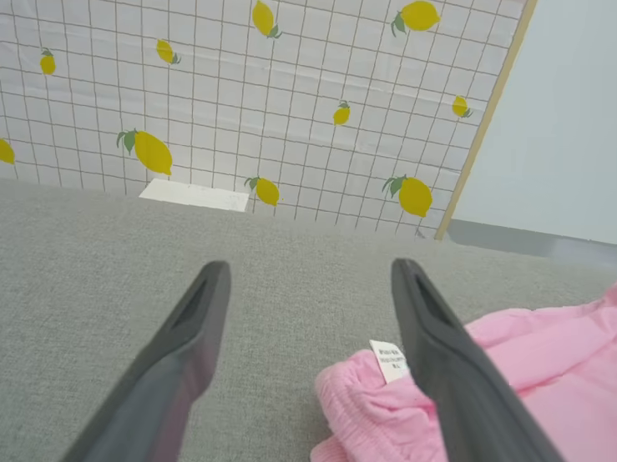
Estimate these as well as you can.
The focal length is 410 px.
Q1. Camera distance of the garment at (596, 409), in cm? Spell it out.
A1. Twenty-two centimetres

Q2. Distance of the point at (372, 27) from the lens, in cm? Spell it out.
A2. Seventy-five centimetres

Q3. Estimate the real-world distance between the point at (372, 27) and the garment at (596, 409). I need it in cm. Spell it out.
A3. Seventy-one centimetres

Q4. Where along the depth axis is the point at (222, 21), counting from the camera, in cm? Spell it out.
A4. Seventy-four centimetres

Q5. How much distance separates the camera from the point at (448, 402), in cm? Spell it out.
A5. Seven centimetres

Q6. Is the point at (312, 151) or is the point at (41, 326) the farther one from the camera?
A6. The point at (312, 151)

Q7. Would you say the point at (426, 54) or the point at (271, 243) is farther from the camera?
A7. The point at (426, 54)

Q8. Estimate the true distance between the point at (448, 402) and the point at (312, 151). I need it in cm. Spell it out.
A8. Eighty-two centimetres

